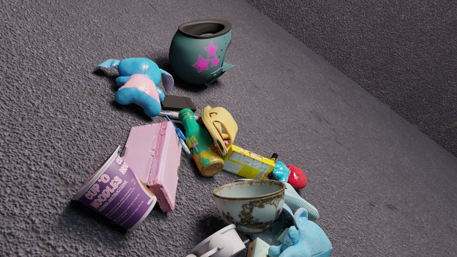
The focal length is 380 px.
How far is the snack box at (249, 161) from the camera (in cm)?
106.6
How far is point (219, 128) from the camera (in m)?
1.023
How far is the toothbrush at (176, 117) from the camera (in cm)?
111.0
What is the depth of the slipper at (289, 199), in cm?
101.6
